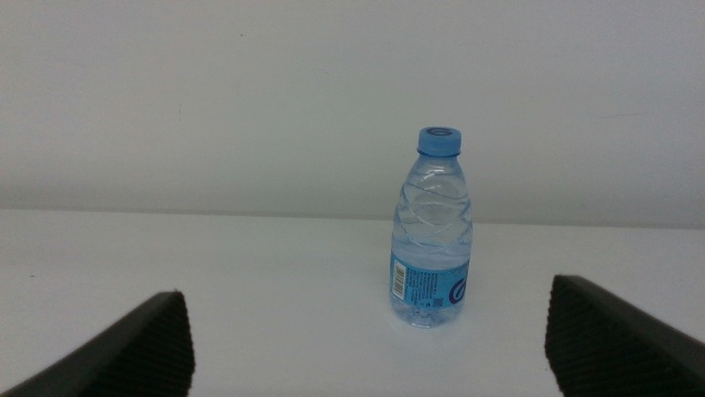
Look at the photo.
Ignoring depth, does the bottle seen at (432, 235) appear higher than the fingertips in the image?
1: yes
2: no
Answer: 1
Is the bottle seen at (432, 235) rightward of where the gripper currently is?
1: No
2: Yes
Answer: 2
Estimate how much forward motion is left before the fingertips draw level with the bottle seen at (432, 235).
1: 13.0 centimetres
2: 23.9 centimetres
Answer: 2
